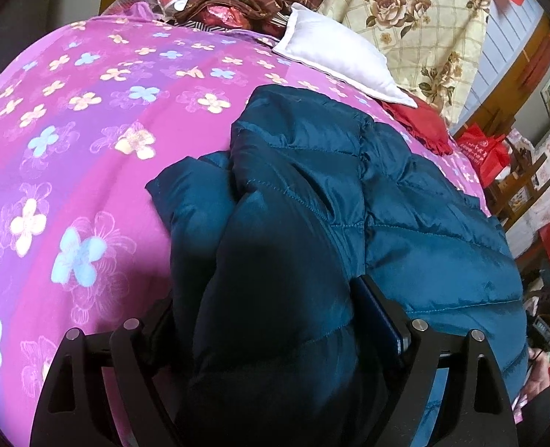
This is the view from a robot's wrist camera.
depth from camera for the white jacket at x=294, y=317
I can't answer that: there isn't a white jacket in the photo.
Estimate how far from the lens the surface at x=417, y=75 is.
0.724 m
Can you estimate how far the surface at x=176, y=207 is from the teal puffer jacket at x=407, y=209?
0.144 m
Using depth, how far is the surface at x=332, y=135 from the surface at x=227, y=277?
0.123 m
